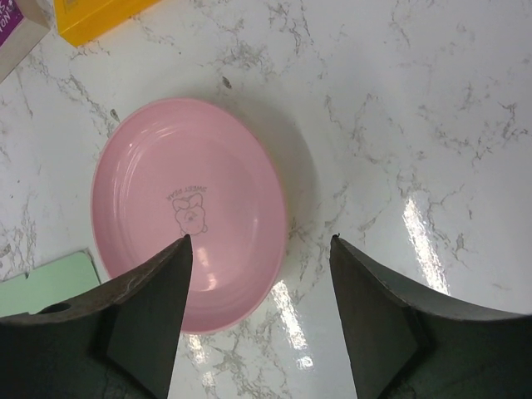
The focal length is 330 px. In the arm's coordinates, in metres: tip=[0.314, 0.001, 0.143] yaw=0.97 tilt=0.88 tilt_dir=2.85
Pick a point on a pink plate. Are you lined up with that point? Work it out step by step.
Pink plate: at (181, 170)
Spot straight below the gripper: (314, 219)
Offset right in the picture ≈ -0.120 m
Offset up in the picture ≈ 0.042 m
Picture right, in the arm's axes = (cos(yaw), sin(yaw)) = (cos(0.97), sin(0.97)) = (0.565, 0.825)
Picture up, in the arm's axes = (-sin(yaw), cos(yaw)) = (-0.825, 0.565)
Move = offset right × picture right + offset up × picture up = -0.120 × (0.565, 0.825) + 0.042 × (-0.825, 0.565) = (-0.102, -0.075) m
Goal = tip + move = (0.314, 0.001) + (-0.102, -0.075) = (0.212, -0.074) m
Distance to move = √((-0.102)² + (-0.075)²) = 0.127 m
Lined up (within 0.02 m)? 0.127 ≥ 0.02, so no
